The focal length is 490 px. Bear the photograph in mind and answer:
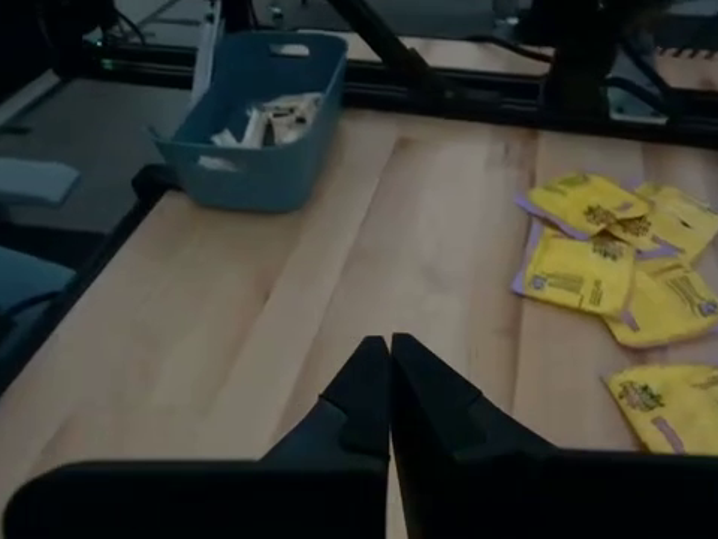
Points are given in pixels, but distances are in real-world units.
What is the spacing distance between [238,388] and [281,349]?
4.1cm

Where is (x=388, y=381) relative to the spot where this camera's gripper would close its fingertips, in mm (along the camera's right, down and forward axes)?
(1, 0, -27)

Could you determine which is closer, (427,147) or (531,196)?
(531,196)

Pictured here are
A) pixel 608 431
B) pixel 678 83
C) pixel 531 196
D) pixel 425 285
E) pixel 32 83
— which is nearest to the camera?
pixel 608 431

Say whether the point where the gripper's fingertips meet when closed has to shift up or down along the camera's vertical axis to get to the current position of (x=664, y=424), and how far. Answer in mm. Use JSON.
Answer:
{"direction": "down", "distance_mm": 71}

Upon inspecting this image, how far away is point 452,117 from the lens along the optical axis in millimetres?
528

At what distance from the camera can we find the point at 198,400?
1.042 feet

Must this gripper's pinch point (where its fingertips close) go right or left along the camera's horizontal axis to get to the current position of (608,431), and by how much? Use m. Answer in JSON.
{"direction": "right", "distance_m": 0.145}

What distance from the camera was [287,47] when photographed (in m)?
0.513

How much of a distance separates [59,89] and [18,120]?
0.287 meters

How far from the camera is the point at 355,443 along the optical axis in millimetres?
61

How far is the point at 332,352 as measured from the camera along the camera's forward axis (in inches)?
13.39

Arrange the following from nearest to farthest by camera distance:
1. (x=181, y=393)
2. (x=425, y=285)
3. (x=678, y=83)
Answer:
(x=181, y=393) → (x=425, y=285) → (x=678, y=83)

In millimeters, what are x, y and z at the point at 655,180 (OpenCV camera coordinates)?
(265, -80, 451)

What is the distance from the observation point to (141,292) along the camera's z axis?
0.381 m

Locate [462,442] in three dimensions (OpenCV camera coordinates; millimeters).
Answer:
(13, 22, 62)

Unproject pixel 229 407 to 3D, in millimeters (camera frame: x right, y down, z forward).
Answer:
(-85, 91, 314)

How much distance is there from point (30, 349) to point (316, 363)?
21.5 centimetres

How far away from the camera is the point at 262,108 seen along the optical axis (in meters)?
0.525

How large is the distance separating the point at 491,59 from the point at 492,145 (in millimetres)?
178

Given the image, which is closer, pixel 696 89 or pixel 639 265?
pixel 639 265

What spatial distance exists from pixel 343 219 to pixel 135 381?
0.213 metres

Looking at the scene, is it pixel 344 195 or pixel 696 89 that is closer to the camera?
pixel 344 195

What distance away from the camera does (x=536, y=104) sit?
511 millimetres

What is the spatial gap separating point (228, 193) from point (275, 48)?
196 mm

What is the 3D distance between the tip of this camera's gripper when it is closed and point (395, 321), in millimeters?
249

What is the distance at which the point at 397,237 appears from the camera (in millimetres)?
413
